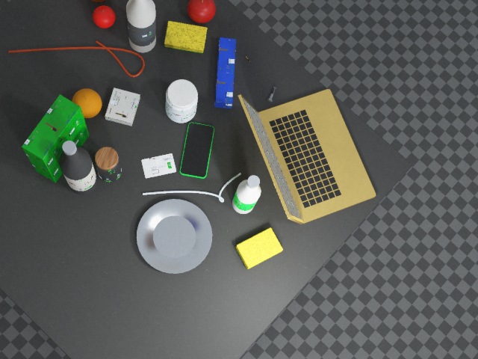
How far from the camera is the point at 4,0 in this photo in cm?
289.5

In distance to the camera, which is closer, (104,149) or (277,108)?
(104,149)

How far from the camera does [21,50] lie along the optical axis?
78.27 inches

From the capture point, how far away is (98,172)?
1.87 metres

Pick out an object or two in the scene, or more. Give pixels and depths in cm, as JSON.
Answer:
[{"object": "phone", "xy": [197, 150], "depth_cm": 196.4}, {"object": "laptop", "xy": [310, 156], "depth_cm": 198.9}]

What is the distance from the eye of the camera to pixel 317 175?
1.98m

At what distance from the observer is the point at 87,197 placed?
1907 mm

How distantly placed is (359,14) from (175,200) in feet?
5.01

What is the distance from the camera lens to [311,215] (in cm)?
194.7

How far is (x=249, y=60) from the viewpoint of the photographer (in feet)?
6.74

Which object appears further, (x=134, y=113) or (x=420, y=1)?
(x=420, y=1)

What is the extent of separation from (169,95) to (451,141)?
1.50 meters

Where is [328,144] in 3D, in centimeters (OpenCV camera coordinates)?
(25.0, -9.7, 200.5)

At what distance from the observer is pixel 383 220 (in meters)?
2.82

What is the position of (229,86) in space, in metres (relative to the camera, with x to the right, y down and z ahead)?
(-0.026, -0.258, 1.988)

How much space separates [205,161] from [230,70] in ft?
0.88

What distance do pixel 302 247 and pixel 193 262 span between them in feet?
0.98

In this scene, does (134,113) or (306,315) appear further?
(306,315)
